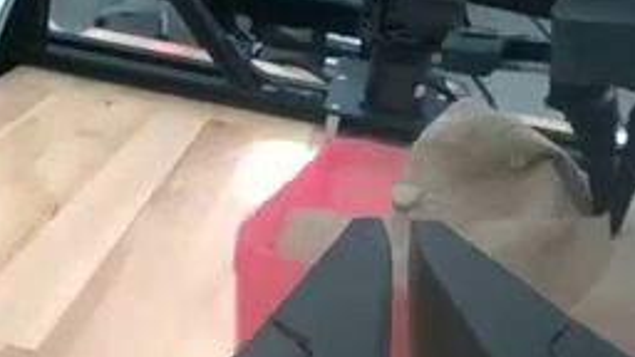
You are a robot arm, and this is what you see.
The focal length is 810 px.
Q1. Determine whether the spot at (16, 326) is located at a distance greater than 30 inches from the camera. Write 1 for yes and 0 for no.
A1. 0

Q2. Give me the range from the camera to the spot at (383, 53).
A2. It's about 29.3 inches away.

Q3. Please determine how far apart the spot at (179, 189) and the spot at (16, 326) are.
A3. roughly 7.9 inches

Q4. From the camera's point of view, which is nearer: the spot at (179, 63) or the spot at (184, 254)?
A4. The closer one is the spot at (184, 254).

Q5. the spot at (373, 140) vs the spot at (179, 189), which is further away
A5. My answer is the spot at (373, 140).

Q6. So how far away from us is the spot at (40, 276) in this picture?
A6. Around 17.9 inches.

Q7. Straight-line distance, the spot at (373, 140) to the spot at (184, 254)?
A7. Roughly 11.4 inches.

